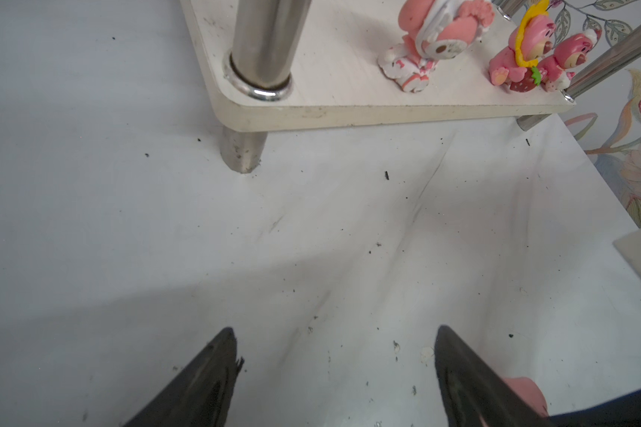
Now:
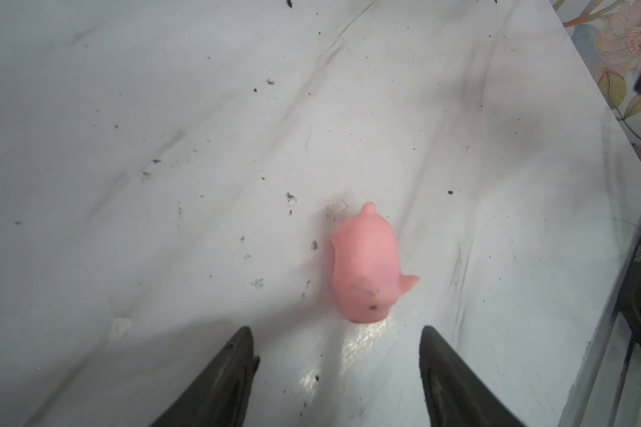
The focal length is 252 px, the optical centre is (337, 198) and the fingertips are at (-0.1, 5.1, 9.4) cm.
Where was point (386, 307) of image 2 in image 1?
out of view
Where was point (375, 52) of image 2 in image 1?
[444, 207]
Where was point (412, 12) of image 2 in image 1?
[467, 167]
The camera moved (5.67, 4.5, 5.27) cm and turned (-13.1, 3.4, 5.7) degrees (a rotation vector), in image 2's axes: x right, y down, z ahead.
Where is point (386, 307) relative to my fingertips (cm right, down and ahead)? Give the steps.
Match in image 1: out of view, so can't triangulate
Depth ≈ 10.6 cm
Right of the camera ≈ 2.1 cm
Down from the camera ≈ 4.3 cm
From the fingertips = (right, down, depth) - fingertips = (2.1, 4.3, 10.6) - (-0.1, 5.1, 9.4) = (2.2, -0.8, 1.2) cm
Between the fingers? maybe
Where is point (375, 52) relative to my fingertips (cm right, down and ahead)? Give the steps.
Match in image 1: (444, 207)
Lens distortion: small, but non-square pixels can throw off triangulation
Depth ≈ 18.6 cm
Right of the camera ≈ 2.8 cm
Down from the camera ≈ -10.1 cm
From the fingertips = (right, down, depth) - fingertips = (2.8, -10.1, 18.6) - (-0.1, 5.1, 9.4) = (2.9, -15.2, 9.2) cm
Between the fingers? no
